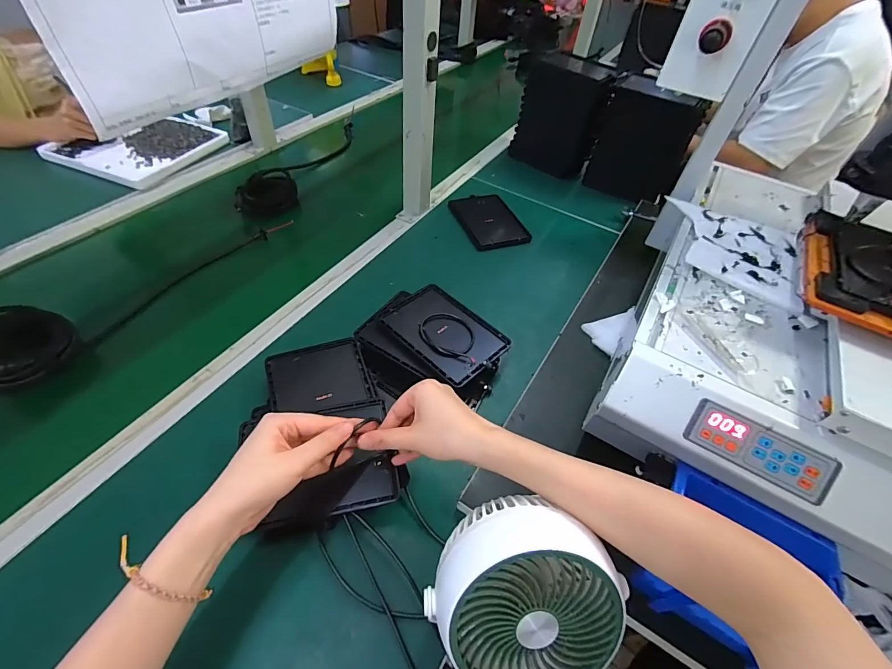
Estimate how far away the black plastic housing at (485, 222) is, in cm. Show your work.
Opposite edges: (448, 202), (531, 239)
Physical size ≈ 18.6 cm
Size in the image = √((531 - 448)² + (239 - 202)²) = 91 px
Focal length ≈ 400 px
Distance = focal length · physical size / size in the image = 400 · 18.6 / 91 = 81.8 cm
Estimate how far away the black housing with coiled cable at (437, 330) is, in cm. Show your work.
Opposite edges: (410, 295), (493, 368)
Physical size ≈ 15.6 cm
Size in the image = √((493 - 410)² + (368 - 295)²) = 111 px
Distance = focal length · physical size / size in the image = 400 · 15.6 / 111 = 56.2 cm
